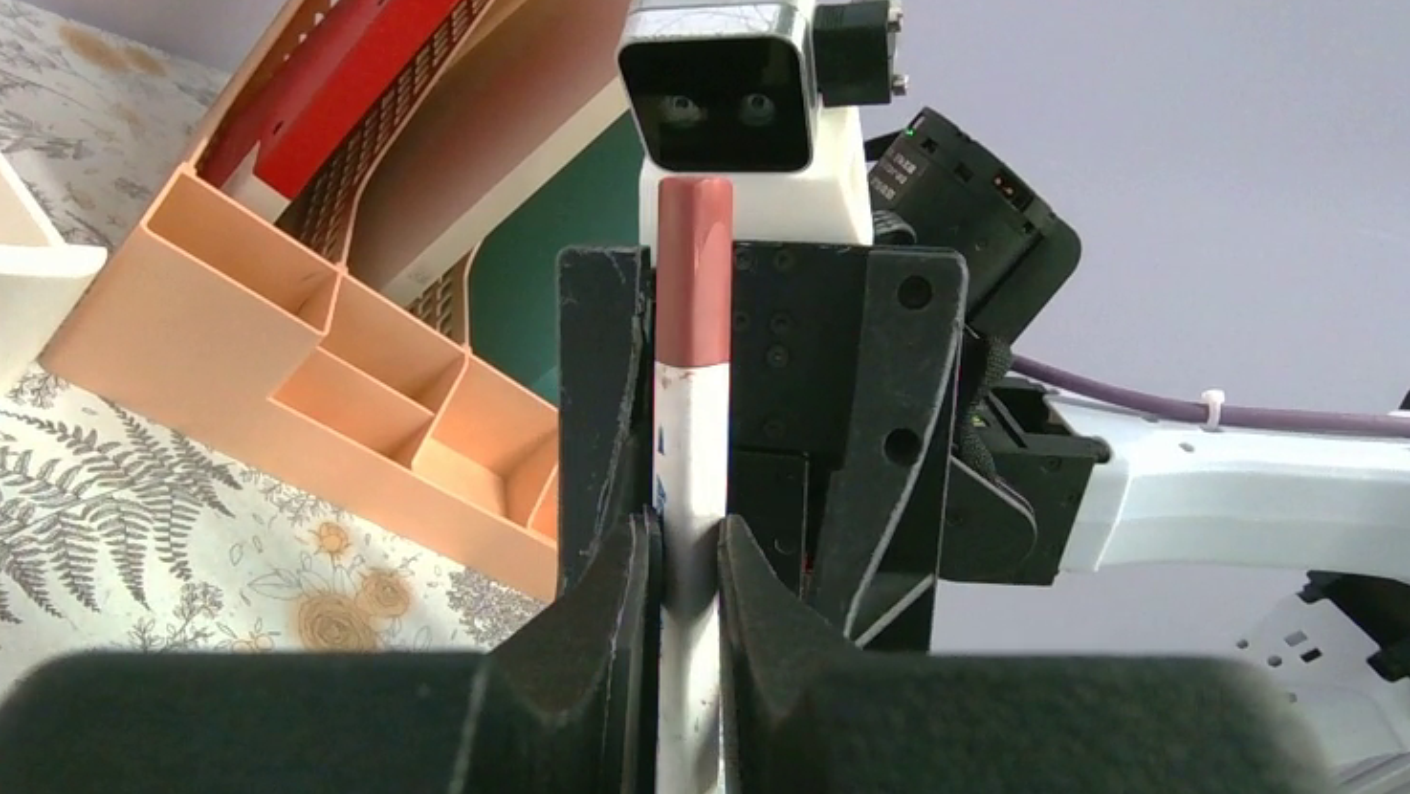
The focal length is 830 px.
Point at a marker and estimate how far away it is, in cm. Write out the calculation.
Position in the image: (697, 199)
Endpoints: (658, 511), (723, 512)
Apparent size = sqrt((723 - 658)^2 + (512 - 511)^2) = 65 px
Actual size ≈ 1.0 cm
Depth = focal length * actual size / apparent size = 830 * 1.0 / 65 = 12.8 cm
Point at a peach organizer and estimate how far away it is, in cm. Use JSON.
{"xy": [230, 333], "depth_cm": 36.5}
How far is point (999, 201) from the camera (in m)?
0.244
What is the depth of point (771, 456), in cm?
19.5
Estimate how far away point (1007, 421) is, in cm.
29.7
